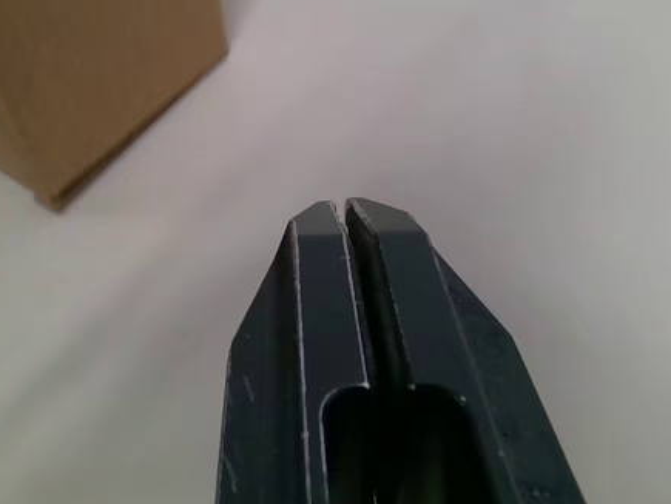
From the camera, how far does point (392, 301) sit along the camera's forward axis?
67mm

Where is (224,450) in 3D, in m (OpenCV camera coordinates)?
(-0.011, 0.020, 0.062)

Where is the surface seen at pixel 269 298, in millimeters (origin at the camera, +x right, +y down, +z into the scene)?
(-8, 6, 74)

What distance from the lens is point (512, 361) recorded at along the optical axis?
6.7 centimetres

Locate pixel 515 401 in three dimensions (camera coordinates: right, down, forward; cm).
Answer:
(1.8, 1.5, 6.3)

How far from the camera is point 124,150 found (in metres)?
0.153

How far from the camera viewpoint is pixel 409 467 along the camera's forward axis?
0.066 meters

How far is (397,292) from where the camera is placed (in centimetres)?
6.8

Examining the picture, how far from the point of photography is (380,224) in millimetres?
80

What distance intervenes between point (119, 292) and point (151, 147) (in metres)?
0.044

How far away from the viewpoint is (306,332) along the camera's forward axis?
0.215 ft

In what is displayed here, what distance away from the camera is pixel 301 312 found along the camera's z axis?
2.66 inches

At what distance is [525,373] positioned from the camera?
0.217 feet
